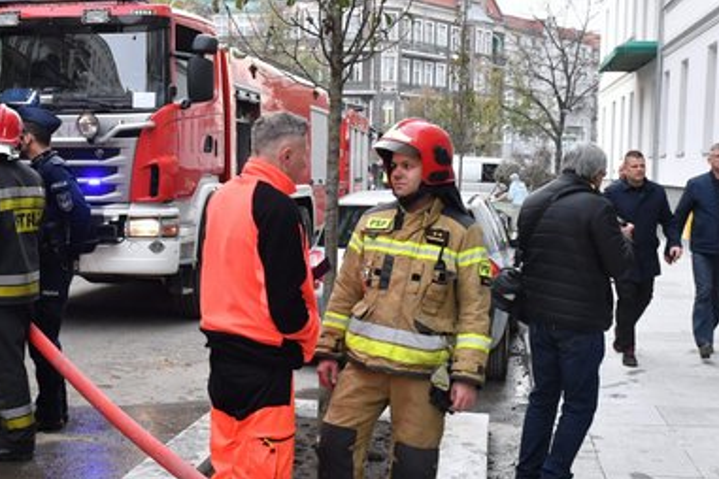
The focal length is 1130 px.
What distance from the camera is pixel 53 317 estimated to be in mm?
6576

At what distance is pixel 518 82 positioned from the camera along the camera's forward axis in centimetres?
4566

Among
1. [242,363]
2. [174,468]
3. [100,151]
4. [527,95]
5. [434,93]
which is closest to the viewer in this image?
[242,363]

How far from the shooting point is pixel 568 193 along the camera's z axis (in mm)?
5619

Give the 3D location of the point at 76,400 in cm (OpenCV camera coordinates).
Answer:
(-200, 114, 783)

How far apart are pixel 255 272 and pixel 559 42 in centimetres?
3453

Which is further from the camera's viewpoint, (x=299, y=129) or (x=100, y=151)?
(x=100, y=151)

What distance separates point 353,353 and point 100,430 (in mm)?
3091

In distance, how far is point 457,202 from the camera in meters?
4.37

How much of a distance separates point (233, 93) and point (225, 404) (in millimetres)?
8014

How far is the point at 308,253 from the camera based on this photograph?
401cm

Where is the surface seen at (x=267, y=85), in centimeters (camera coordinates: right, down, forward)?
(-111, -183, 1352)

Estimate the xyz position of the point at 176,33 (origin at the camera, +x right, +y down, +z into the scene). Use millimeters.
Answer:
(-1675, -1887, 10321)

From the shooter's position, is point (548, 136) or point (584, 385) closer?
point (584, 385)

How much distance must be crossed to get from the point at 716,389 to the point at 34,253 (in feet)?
16.9

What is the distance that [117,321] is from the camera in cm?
1125

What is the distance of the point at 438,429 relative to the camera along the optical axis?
4.26 metres

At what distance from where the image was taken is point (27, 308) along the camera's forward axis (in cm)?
603

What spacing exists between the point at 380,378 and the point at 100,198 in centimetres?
638

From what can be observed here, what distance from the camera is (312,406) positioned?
7047 millimetres

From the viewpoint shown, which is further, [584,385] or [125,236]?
[125,236]

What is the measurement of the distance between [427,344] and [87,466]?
264 centimetres

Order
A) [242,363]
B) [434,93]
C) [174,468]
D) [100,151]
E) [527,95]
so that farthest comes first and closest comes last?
[434,93] > [527,95] > [100,151] > [174,468] > [242,363]
